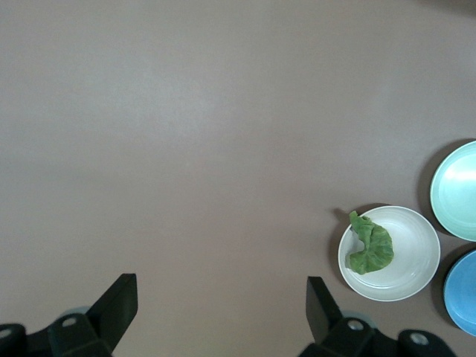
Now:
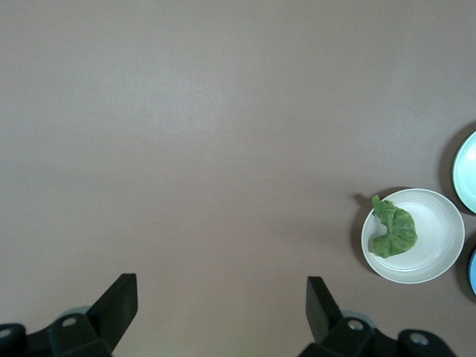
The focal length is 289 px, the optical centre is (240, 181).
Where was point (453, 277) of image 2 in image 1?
[428, 296]
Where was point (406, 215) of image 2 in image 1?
[383, 232]
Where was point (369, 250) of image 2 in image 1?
[345, 266]
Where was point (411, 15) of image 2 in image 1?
[394, 36]
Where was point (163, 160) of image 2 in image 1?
[142, 165]
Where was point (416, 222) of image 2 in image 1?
[394, 240]
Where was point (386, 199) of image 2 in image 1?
[364, 215]
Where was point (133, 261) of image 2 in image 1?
[106, 267]
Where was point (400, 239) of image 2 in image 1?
[377, 256]
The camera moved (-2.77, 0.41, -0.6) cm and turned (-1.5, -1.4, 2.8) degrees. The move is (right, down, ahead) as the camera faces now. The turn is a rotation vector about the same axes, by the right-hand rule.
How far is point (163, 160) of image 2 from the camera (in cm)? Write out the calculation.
Match in image 1: (142, 165)
Lens distortion: small
Corrected for the turn = (142, 165) rotated by (1.5, 1.4, -2.8) degrees = (149, 162)
Disparity in x = 149 - 163 = -14 px
Pixels from centre = 149 - 240 = -91 px
Depth = (focal length · move right - pixels from centre · move ahead) / disparity = (289 · (-2.77) - (-91) · (-0.6)) / (-14) = (-800.53 - 54.6) / (-14) = -855.13 / (-14) = 61.1 cm
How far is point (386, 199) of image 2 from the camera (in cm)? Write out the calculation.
Match in image 1: (364, 215)
Lens distortion: small
Corrected for the turn = (364, 215) rotated by (1.5, 1.4, -2.8) degrees = (373, 201)
Disparity in x = 373 - 386 = -13 px
Pixels from centre = 373 - 240 = 133 px
Depth = (focal length · move right - pixels from centre · move ahead) / disparity = (289 · (-2.77) - 133 · (-0.6)) / (-13) = (-800.53 - (-79.8)) / (-13) = -720.73 / (-13) = 55.4 cm
